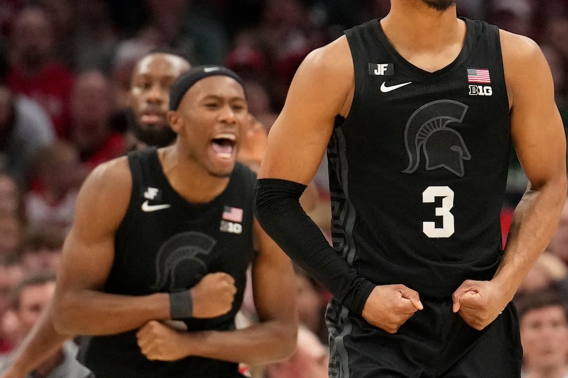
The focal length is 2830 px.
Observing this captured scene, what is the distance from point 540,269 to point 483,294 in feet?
25.4

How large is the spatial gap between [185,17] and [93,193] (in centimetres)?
1268

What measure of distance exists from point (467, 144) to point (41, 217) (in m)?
11.1

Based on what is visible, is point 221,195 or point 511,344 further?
point 221,195

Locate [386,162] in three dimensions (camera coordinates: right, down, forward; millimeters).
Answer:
(291, -74, 7996)

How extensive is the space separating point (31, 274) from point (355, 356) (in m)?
7.38

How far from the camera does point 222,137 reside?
992 cm

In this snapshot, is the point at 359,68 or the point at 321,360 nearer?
the point at 359,68

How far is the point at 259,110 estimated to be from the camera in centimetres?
1920

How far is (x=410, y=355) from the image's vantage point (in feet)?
25.8

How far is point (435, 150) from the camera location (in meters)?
7.98

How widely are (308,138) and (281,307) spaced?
2.14m

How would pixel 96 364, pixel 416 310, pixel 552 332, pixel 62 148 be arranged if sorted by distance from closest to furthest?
pixel 416 310, pixel 96 364, pixel 552 332, pixel 62 148

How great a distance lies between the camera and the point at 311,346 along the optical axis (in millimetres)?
13703

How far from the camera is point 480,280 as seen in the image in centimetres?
795

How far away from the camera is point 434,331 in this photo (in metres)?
7.91

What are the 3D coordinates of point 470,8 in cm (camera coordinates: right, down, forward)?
(148, -144, 2254)

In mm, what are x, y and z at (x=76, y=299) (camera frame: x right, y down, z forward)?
(-710, 377, 9688)

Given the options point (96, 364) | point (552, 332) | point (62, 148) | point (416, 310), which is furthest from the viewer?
point (62, 148)

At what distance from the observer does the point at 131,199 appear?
9909mm

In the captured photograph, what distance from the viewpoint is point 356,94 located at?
802cm

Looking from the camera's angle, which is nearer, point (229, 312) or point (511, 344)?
point (511, 344)

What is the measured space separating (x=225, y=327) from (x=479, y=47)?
217 cm
